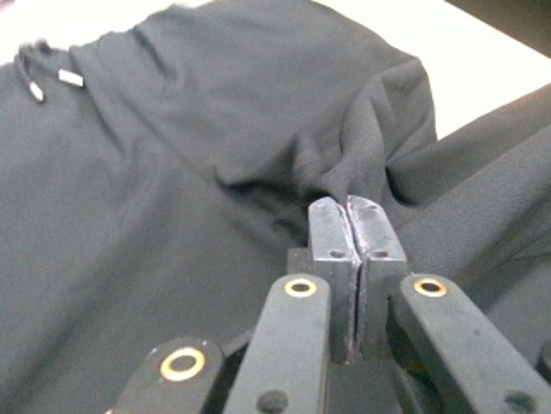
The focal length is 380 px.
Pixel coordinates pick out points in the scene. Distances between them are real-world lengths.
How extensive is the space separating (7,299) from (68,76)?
19.0cm

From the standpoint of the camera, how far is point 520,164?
0.573 ft

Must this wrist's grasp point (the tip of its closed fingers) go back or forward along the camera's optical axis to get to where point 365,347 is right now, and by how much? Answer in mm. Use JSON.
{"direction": "back", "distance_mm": 30}

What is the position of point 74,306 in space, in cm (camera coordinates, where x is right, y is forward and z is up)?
(-10.5, 20.3, -5.2)

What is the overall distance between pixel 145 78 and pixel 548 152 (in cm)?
29.8

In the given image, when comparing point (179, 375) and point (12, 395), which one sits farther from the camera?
point (12, 395)

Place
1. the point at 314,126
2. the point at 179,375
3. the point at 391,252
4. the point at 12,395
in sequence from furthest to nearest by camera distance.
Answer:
the point at 314,126 → the point at 12,395 → the point at 391,252 → the point at 179,375

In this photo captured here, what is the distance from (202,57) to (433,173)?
229mm

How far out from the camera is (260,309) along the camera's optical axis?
0.674ft

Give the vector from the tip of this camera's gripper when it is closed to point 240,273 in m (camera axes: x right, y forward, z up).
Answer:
(-0.038, 0.104, -0.030)

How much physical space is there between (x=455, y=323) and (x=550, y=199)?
0.17 meters

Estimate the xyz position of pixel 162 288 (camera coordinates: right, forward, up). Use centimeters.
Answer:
(-6.2, 21.1, -4.5)

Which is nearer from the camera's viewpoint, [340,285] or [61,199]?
[340,285]

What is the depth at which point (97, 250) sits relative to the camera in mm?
219

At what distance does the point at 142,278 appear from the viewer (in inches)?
8.42

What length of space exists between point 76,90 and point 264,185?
0.18m

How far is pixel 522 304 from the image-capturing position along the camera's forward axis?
0.687 ft

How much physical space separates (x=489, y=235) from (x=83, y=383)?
206 millimetres

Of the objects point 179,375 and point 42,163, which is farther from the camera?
point 42,163

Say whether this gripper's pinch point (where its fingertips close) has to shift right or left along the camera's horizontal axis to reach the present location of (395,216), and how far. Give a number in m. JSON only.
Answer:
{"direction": "right", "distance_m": 0.058}

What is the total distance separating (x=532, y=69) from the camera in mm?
354

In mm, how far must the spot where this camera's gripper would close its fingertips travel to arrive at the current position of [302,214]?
119

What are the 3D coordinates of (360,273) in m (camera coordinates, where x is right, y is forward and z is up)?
(0.019, 0.082, -0.015)

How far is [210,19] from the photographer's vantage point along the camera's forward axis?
36.1cm

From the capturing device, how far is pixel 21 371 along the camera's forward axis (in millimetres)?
186

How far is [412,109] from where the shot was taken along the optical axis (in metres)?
0.30

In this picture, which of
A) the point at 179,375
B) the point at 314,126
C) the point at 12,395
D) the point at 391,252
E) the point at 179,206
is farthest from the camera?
the point at 314,126
